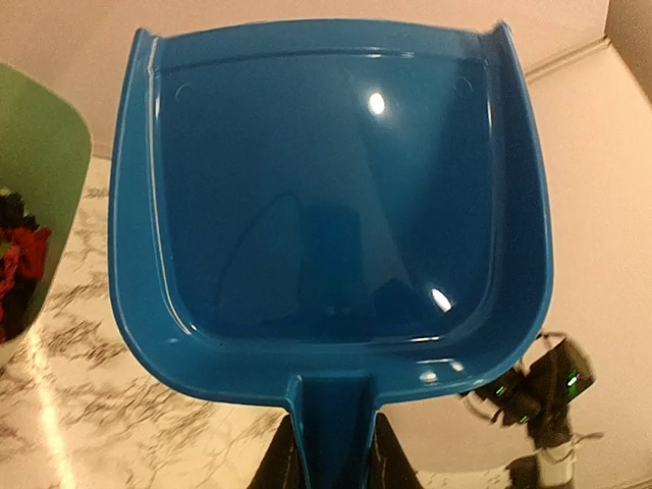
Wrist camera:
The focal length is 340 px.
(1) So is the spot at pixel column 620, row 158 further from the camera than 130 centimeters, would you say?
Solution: no
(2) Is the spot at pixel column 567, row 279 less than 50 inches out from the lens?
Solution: yes
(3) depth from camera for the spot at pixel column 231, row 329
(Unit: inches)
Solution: around 3.7 inches
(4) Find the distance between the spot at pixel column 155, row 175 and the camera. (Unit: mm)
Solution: around 94 millimeters
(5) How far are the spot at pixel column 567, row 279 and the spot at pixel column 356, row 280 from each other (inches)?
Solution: around 29.0 inches
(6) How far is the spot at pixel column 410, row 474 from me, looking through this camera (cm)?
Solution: around 6.1 centimeters
